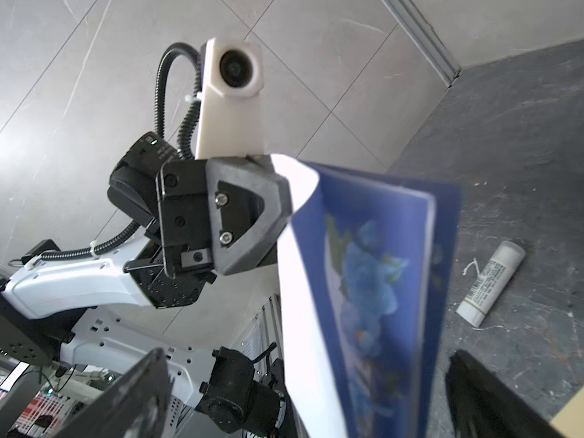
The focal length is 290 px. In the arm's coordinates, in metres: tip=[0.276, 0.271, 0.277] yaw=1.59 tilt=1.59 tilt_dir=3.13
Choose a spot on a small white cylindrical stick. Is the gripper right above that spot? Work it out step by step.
Small white cylindrical stick: pixel (491, 284)
Going straight down, the gripper lands: below the image
Error right in the image ~ 0.048 m
Error up in the image ~ 0.189 m
Image right, in the arm's axes = (cos(yaw), sin(yaw)) = (cos(1.59), sin(1.59)) = (-0.019, 1.000)
Image up, in the arm's axes = (-sin(yaw), cos(yaw)) = (-1.000, -0.019)
Move = error right * image right + error up * image up = 0.048 * (-0.019, 1.000) + 0.189 * (-1.000, -0.019) = (-0.190, 0.044) m
Goal = tip + move = (0.276, 0.271) + (-0.190, 0.044) = (0.086, 0.315) m
Distance to move = sqrt((-0.190)**2 + 0.044**2) = 0.195 m
Lined up (within 0.02 m)? 0.195 >= 0.02, so no
